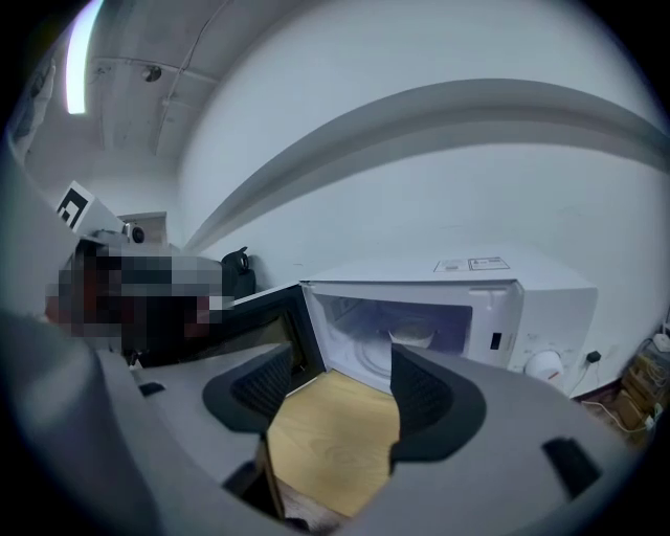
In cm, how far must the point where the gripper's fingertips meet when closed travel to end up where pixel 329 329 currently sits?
29.6

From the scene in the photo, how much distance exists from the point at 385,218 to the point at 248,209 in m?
1.019

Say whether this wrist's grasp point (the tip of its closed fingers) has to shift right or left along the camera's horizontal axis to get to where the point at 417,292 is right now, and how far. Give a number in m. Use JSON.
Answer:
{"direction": "right", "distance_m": 0.113}

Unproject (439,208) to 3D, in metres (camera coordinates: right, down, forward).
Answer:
(0.385, -0.215, 0.511)

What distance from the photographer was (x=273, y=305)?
1.006 ft

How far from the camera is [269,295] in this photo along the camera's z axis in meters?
0.301

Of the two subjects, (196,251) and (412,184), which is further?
(196,251)

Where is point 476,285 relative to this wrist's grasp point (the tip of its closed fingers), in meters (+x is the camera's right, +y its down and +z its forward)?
(0.161, -0.032, 0.032)

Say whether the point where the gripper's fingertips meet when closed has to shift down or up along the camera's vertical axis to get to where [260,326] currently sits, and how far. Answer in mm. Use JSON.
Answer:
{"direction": "down", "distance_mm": 71}

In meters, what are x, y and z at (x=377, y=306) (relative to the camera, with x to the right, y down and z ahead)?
(0.150, 0.146, 0.557)

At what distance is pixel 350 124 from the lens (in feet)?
1.649

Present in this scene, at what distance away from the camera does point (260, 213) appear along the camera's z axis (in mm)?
1014

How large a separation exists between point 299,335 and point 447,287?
309 millimetres

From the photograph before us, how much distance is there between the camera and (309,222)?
2.666ft

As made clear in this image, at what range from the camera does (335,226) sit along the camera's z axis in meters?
0.741

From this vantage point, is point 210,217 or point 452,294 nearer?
point 452,294

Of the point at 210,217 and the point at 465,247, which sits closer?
the point at 465,247

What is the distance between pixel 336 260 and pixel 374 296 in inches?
21.15

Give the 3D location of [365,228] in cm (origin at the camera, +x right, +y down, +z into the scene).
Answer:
(12.9, -16.3, 66.8)

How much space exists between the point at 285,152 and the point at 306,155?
0.108 meters

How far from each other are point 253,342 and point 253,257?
996mm

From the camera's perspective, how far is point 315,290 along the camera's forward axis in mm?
336

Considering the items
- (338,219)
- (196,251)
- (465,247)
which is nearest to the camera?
(465,247)

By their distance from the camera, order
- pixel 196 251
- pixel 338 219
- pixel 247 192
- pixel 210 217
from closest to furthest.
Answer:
1. pixel 338 219
2. pixel 247 192
3. pixel 210 217
4. pixel 196 251

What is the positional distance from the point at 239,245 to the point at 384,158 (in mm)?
1267

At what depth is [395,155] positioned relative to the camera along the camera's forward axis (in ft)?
1.799

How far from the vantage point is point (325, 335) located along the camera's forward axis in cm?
36.3
